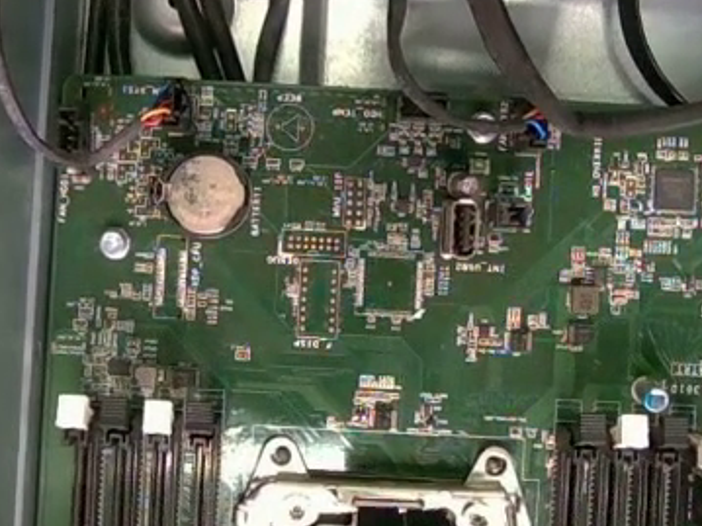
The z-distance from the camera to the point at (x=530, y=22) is 22 cm.
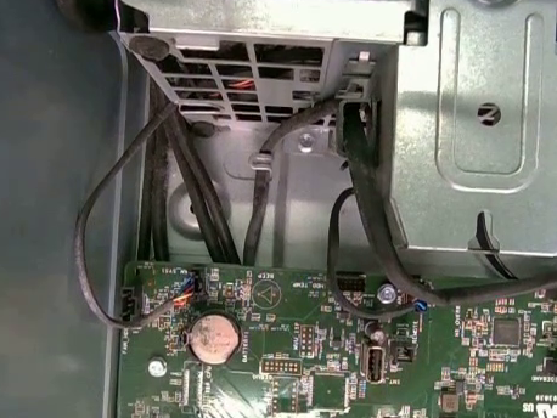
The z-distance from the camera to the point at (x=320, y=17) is 13 cm.
